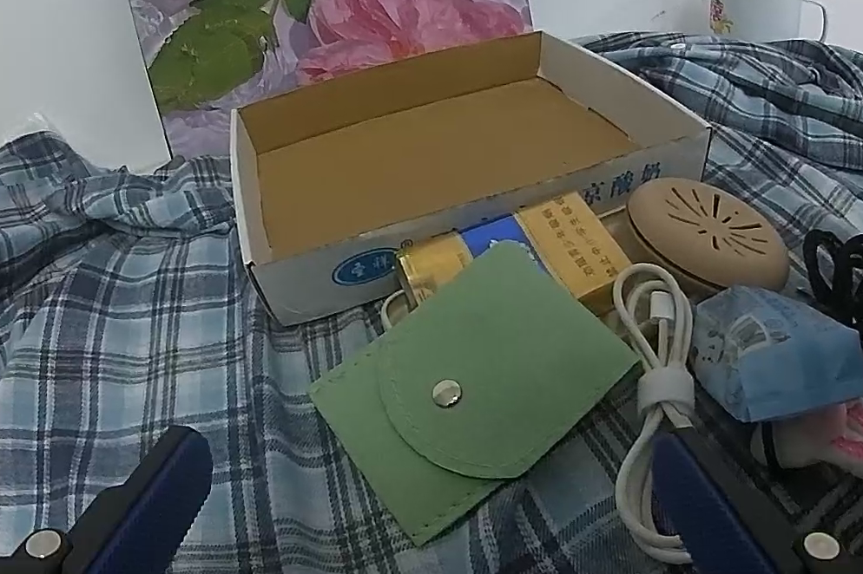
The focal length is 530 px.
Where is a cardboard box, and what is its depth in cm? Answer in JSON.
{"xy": [368, 162], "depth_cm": 33.0}
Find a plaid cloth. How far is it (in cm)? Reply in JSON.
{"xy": [83, 311], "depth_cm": 23.7}
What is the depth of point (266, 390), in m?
0.191
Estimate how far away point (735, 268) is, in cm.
19.0
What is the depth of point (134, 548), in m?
0.072
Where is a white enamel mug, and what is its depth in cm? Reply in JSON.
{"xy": [759, 2], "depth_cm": 37.9}
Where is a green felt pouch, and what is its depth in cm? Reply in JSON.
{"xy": [527, 358], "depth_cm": 17.6}
